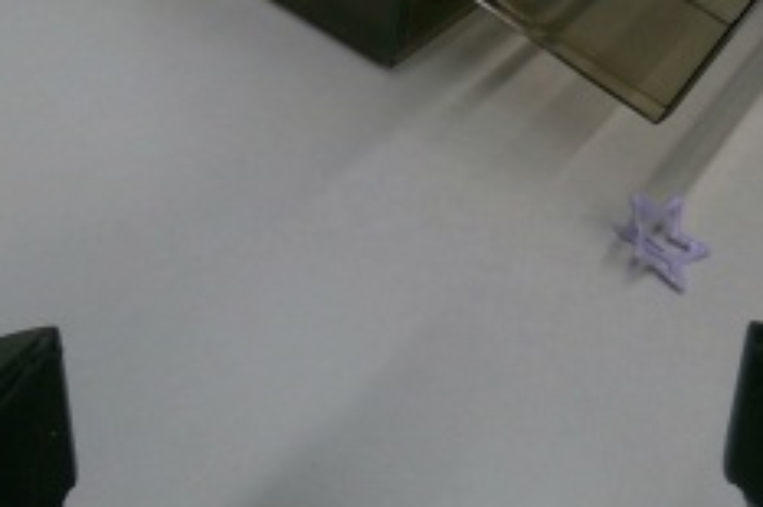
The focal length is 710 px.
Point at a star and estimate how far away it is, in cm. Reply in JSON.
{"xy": [669, 250], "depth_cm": 20.0}
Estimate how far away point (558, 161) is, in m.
0.217
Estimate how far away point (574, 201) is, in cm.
20.9
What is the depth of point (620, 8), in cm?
17.9
